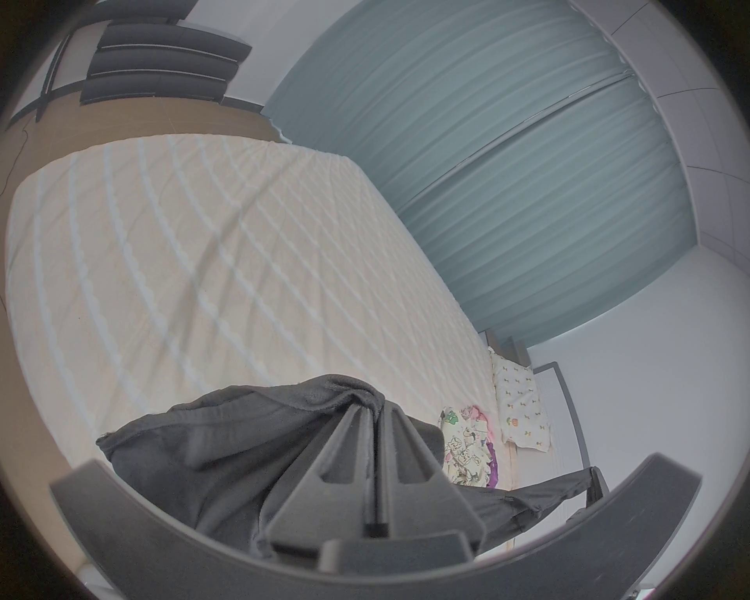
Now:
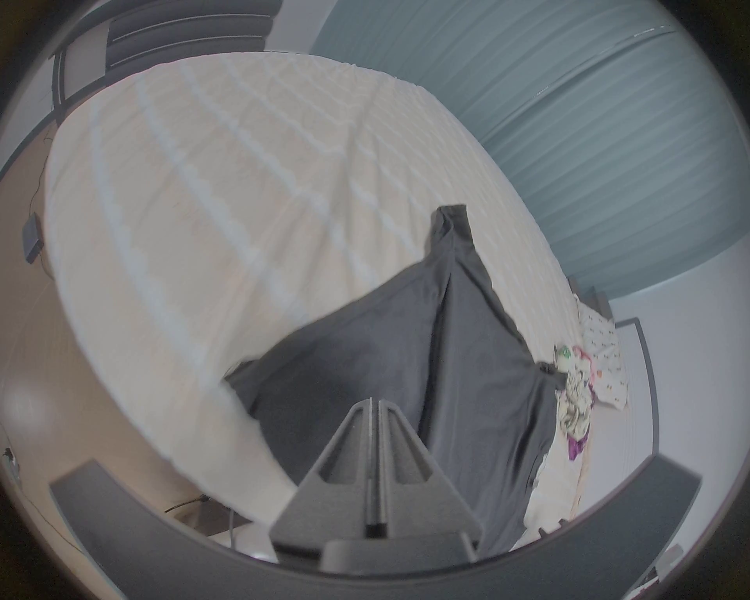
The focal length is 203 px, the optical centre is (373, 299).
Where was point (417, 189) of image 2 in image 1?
[270, 289]
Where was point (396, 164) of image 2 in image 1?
[255, 265]
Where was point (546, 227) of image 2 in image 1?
[460, 287]
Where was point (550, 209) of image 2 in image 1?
[463, 270]
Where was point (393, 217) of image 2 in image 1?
[231, 323]
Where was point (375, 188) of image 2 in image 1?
[220, 296]
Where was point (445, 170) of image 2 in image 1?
[321, 258]
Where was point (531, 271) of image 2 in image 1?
[415, 342]
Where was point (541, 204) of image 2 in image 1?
[455, 266]
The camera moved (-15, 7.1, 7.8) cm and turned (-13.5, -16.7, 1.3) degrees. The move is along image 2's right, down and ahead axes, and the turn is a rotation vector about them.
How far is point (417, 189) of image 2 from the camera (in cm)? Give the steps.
Same point in image 1: (270, 289)
Lens distortion: too large to triangulate
Depth by eye ≈ 28.9 cm
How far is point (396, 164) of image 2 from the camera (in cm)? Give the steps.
Same point in image 1: (255, 265)
Lens distortion: too large to triangulate
Depth by eye ≈ 28.3 cm
